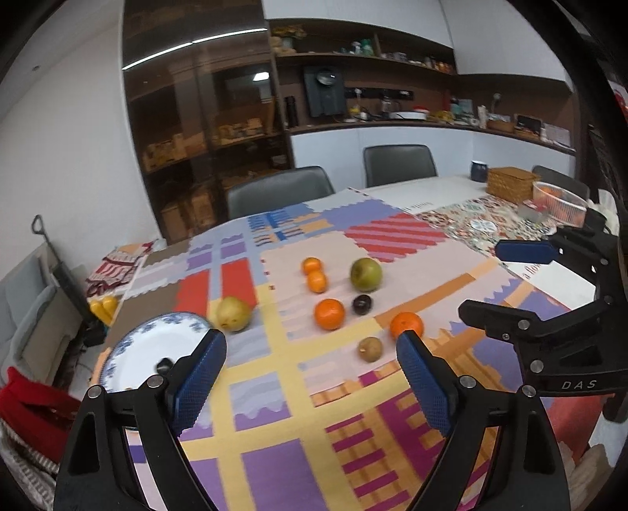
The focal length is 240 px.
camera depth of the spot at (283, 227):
610 millimetres
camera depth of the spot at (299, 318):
324 millimetres
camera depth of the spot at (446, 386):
68 millimetres
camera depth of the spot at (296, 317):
328 millimetres
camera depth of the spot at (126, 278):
1034 millimetres
